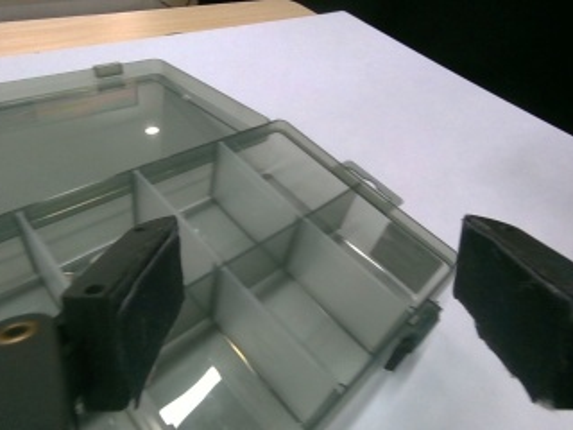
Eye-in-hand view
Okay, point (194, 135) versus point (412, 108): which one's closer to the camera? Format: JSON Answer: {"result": "point (194, 135)"}
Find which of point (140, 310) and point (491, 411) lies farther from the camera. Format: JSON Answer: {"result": "point (491, 411)"}
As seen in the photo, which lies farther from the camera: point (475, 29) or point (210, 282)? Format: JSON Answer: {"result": "point (475, 29)"}
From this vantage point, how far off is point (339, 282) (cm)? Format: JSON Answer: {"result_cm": 18.1}
